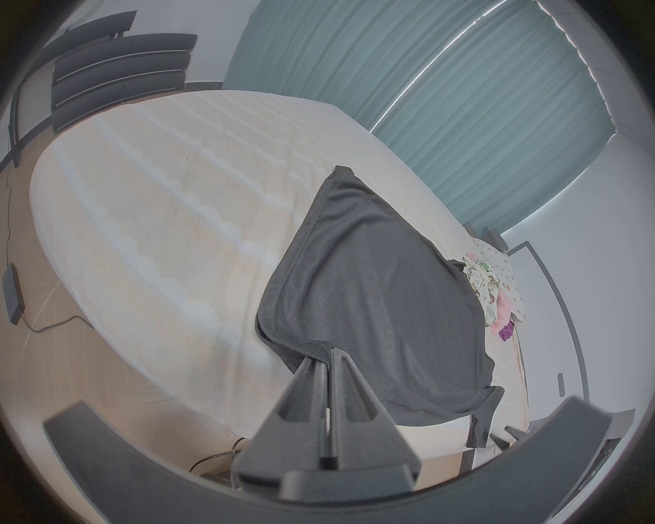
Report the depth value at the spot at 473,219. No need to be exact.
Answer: Close to 1.50 meters.
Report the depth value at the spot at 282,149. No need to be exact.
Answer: Close to 0.29 meters.
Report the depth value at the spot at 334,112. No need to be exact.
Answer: Close to 0.83 meters.
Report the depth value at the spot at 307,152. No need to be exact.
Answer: Close to 0.34 meters.
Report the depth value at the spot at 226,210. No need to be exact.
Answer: Close to 0.17 meters.
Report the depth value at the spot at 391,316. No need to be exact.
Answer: Close to 0.21 meters.
